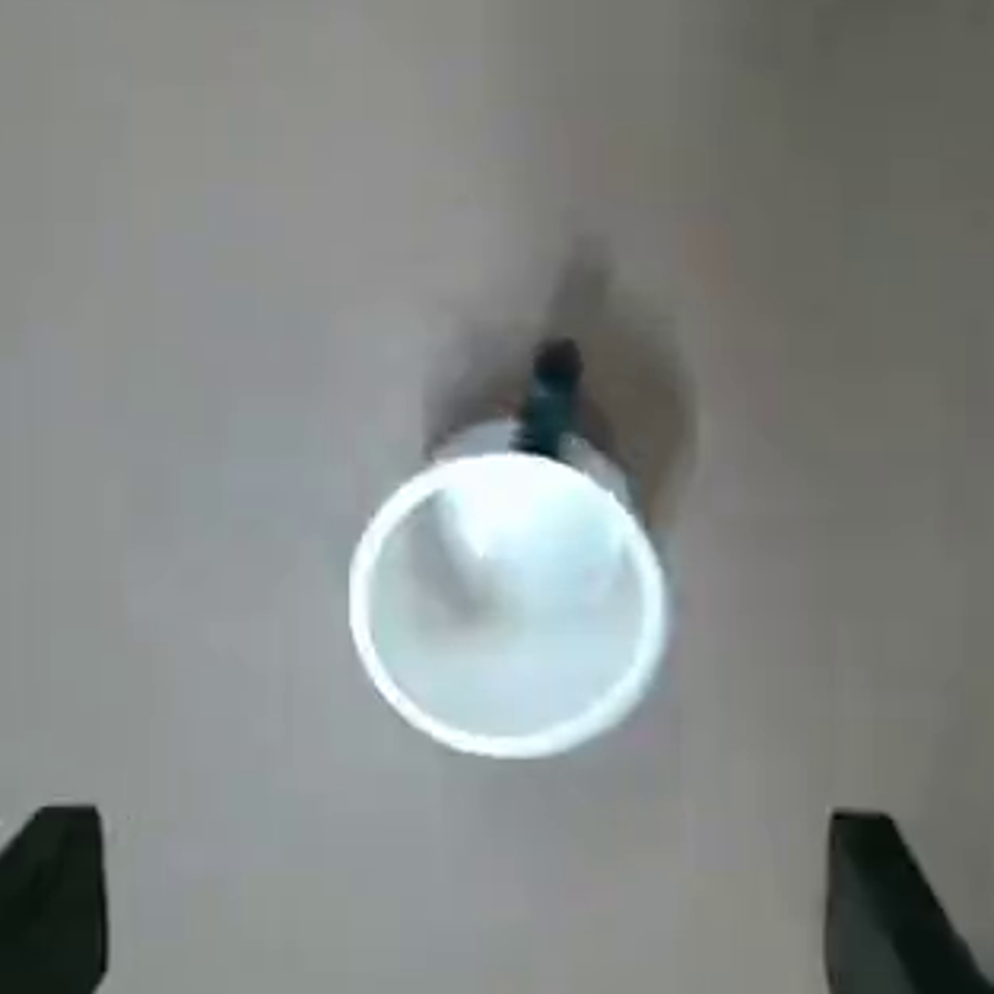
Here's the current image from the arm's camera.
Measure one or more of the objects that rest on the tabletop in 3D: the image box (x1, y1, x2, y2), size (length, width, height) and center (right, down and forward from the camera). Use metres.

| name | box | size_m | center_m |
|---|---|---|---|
| white cup | [349, 419, 670, 759] | [0.099, 0.097, 0.078] | [0.005, 0.024, 0.417] |

